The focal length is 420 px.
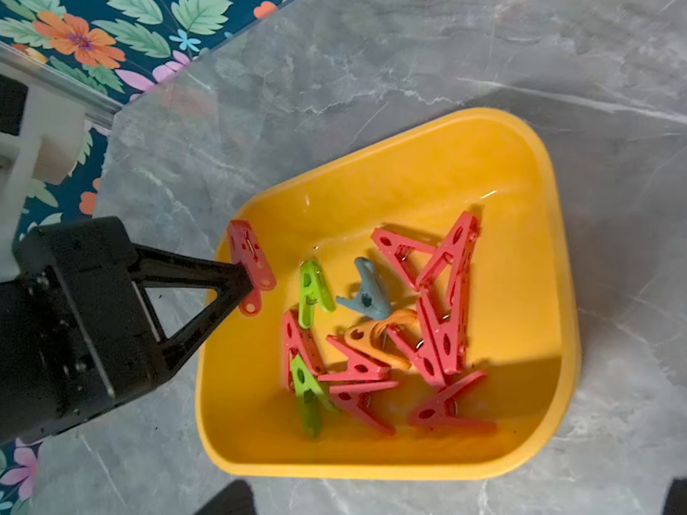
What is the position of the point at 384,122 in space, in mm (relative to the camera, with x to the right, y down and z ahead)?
(36, -101, 341)

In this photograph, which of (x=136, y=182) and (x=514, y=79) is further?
(x=136, y=182)

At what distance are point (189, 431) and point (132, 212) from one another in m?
0.29

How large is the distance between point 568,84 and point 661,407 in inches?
7.24

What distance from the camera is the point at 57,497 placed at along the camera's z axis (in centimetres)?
53.8

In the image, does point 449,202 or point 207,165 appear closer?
point 449,202

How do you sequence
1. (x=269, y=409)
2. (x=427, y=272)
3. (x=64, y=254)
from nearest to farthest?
(x=64, y=254)
(x=427, y=272)
(x=269, y=409)

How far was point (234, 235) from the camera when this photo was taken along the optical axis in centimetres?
25.4

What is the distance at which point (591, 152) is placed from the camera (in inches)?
8.68

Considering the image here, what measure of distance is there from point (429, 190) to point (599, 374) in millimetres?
145

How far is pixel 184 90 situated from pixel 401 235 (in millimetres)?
410

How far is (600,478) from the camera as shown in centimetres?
18.2

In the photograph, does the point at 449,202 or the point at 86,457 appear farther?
the point at 86,457

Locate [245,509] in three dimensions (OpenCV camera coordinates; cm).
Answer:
(-2.1, 5.5, 10.6)

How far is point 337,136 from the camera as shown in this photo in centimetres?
37.4

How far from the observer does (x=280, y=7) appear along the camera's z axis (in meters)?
0.49

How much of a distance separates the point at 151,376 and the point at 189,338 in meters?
0.03

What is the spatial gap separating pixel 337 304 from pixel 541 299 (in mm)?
143

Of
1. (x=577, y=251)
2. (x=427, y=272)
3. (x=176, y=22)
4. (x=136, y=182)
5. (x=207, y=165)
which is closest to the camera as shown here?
(x=577, y=251)

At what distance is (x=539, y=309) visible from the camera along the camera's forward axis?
21.9cm

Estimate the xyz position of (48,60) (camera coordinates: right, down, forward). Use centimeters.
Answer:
(-36.8, -23.9, 66.4)

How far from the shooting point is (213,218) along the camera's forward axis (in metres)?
0.47

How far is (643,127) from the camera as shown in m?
0.20
